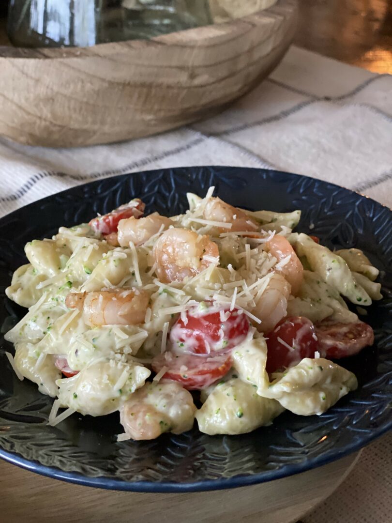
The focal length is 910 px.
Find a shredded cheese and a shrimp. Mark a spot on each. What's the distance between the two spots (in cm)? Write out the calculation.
Shredded cheese: at (25, 318), depth: about 40.7 cm
Shrimp: at (110, 306), depth: about 37.3 cm
Gap in the image plane: about 4.2 cm
Depth gap = 40.7 - 37.3 = 3.4 cm
Distance = sqrt(gap in the image plane^2 + depth gap^2) = sqrt(4.2^2 + 3.4^2) = 5.4 cm
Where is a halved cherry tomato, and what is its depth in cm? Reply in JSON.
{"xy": [208, 331], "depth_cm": 36.8}
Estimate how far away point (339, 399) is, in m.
0.360
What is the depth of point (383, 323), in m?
0.400
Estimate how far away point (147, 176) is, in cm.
51.0
